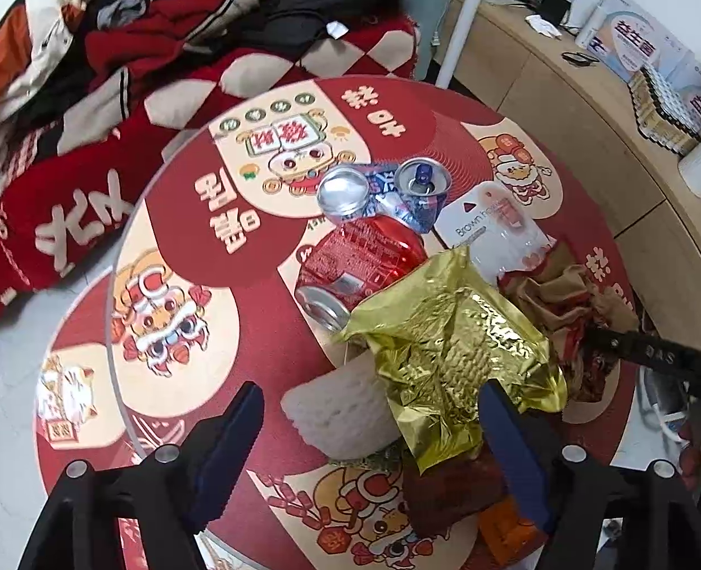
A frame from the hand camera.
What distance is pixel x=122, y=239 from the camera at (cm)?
Depth: 29.0 centimeters.
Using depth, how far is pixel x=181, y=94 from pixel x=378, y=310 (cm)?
Roughly 61.7 centimeters.
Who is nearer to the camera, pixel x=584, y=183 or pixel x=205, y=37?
pixel x=205, y=37
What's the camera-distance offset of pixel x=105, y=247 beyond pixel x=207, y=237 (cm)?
About 42.8 centimeters further away.
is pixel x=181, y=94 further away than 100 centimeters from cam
Nope
